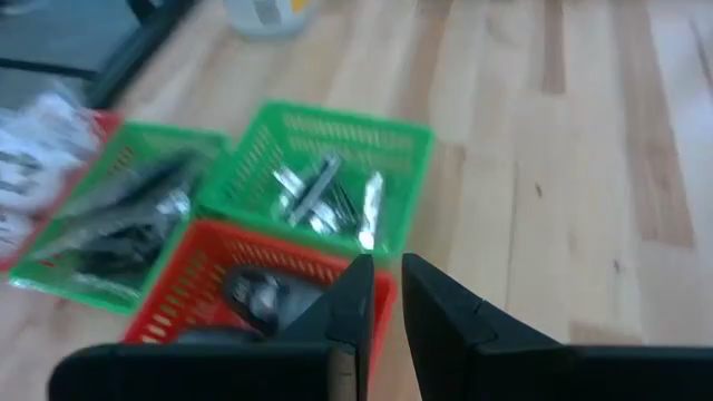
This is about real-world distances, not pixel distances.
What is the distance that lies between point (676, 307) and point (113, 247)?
1.336ft

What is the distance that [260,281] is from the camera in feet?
0.83

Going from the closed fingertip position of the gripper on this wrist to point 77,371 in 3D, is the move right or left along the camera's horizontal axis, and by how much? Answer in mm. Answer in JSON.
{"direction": "left", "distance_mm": 37}

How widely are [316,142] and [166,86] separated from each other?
0.23 metres

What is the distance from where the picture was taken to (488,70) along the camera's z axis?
1.268 ft

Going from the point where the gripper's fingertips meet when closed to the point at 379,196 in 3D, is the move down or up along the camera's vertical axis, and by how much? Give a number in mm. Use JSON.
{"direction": "up", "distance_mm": 25}

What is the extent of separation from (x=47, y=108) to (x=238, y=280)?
0.23m

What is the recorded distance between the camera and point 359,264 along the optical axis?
3.78 inches

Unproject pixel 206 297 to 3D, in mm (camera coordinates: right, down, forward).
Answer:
(-116, 72, 273)

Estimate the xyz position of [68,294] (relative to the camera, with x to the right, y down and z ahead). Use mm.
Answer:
(-194, 61, 238)

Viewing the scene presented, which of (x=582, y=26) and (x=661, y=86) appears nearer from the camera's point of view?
(x=661, y=86)

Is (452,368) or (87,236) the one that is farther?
(87,236)

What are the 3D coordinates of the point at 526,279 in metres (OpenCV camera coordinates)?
(0.126, 0.056, 0.270)

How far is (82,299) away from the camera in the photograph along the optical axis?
0.23 metres

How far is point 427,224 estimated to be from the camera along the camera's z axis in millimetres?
301

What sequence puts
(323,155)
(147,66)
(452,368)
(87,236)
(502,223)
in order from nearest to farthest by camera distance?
(452,368), (87,236), (502,223), (323,155), (147,66)

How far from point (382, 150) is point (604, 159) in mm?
196

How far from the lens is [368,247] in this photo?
23.4 centimetres

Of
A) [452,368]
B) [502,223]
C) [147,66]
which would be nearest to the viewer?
[452,368]

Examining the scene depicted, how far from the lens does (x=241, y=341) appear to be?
0.23 metres

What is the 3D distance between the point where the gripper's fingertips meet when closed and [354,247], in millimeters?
127

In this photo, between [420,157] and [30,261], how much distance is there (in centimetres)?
29.5

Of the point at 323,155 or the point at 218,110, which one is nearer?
the point at 323,155

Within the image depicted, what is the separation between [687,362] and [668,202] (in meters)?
0.34

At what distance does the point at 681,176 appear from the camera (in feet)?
0.98

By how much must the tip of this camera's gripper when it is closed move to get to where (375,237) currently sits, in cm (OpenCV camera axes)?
(0.4, 0.8, 18.4)

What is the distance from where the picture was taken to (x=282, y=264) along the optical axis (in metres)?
0.26
